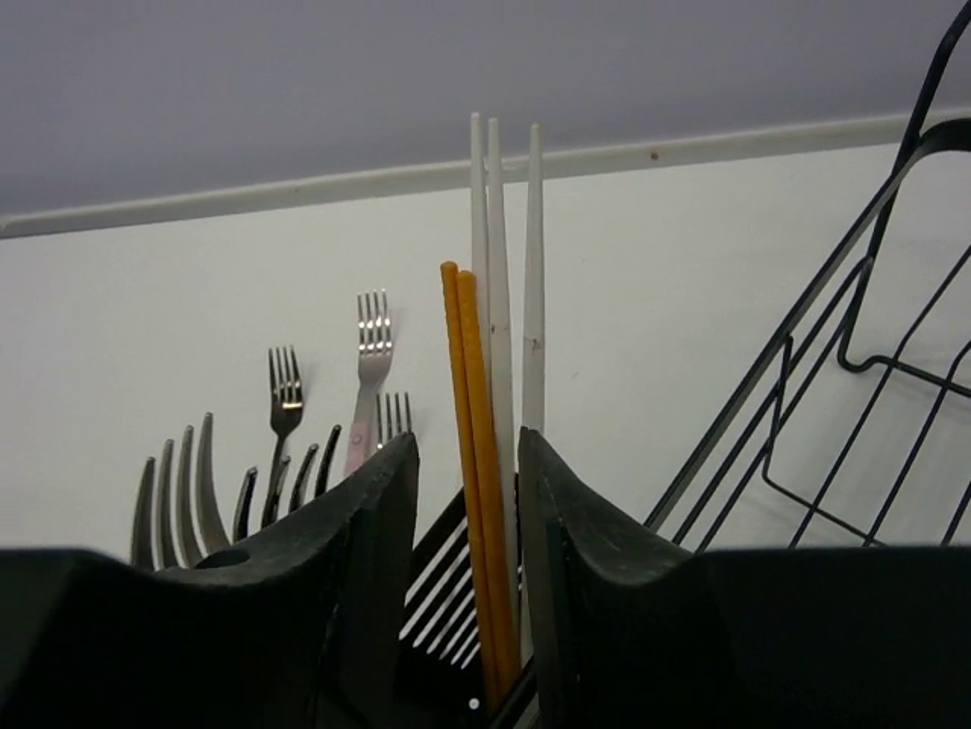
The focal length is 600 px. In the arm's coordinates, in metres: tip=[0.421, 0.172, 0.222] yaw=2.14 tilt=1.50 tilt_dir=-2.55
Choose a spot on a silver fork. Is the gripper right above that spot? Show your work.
Silver fork: at (392, 418)
Going straight down, the gripper lands at: (496, 497)
Offset right in the picture ≈ -0.104 m
Offset up in the picture ≈ 0.133 m
Picture right, in the arm's axes = (cos(yaw), sin(yaw)) = (cos(2.14), sin(2.14)) = (-0.539, 0.842)
Picture up, in the arm's axes = (-sin(yaw), cos(yaw)) = (-0.842, -0.539)
Move = offset right × picture right + offset up × picture up = -0.104 × (-0.539, 0.842) + 0.133 × (-0.842, -0.539) = (-0.056, -0.159) m
Goal = tip + move = (0.421, 0.172) + (-0.056, -0.159) = (0.365, 0.013) m
Distance to move = √((-0.056)² + (-0.159)²) = 0.169 m
Lined up (within 0.02 m)? 0.169 ≥ 0.02, so no
